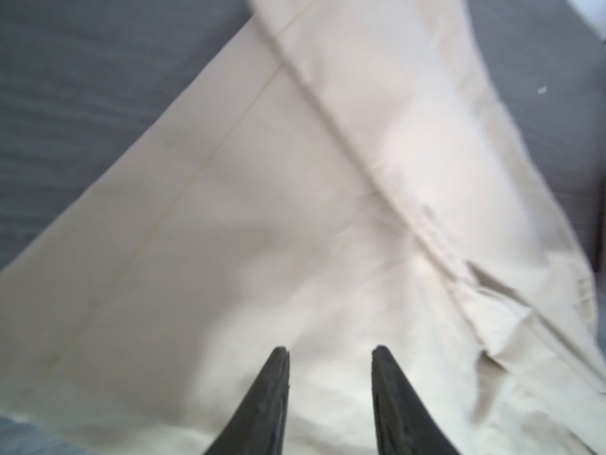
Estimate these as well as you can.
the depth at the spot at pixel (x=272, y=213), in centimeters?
About 13.2 cm.
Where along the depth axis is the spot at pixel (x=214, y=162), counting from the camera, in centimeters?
Roughly 11.9 cm.
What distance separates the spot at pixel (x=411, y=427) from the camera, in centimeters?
Roughly 6.0 cm.
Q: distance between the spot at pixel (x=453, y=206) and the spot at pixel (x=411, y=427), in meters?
That's roughly 0.112 m.
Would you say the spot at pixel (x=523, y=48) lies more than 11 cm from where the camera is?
yes
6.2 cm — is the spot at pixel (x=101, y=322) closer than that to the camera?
no
